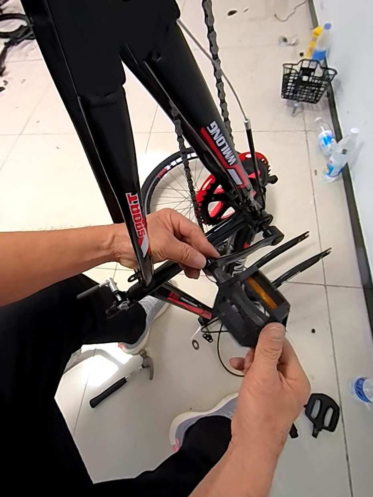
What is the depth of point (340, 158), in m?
0.995
